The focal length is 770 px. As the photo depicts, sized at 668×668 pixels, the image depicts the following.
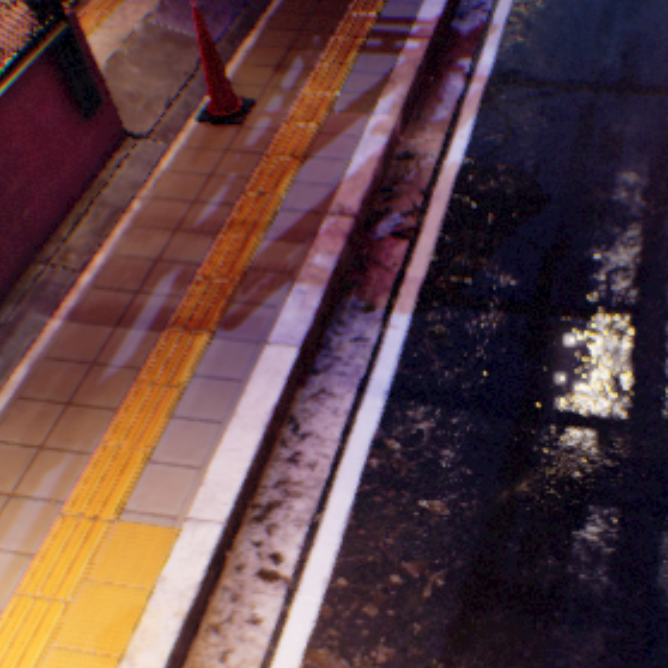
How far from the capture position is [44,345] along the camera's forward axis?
5571 millimetres

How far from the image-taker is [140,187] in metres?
6.76

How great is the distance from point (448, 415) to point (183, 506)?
168cm

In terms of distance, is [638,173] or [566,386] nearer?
[566,386]

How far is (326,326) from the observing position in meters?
5.58

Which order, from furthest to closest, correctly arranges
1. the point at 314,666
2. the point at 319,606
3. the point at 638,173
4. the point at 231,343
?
the point at 638,173 > the point at 231,343 > the point at 319,606 > the point at 314,666

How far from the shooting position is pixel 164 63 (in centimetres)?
793

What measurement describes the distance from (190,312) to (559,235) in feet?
9.08

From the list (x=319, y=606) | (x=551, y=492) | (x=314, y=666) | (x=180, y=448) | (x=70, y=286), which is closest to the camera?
(x=314, y=666)

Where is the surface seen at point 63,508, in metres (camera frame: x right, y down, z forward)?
(-1.49, 1.01, 4.54)

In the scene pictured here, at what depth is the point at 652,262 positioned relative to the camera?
5583 mm

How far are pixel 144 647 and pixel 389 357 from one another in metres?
2.43

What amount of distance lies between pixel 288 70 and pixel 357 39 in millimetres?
807

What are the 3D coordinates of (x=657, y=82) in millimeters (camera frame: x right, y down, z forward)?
(3038, -2303, 7347)

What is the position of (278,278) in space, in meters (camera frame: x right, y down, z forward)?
(-0.34, -0.34, 5.72)

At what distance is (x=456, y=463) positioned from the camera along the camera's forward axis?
455cm

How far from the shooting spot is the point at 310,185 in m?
6.50

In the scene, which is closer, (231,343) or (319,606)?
(319,606)

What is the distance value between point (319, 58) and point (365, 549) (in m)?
5.25

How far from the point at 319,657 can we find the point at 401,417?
1650mm

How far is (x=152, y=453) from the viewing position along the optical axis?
186 inches

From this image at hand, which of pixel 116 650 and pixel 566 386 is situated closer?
pixel 116 650

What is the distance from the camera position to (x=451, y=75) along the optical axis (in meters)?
7.87
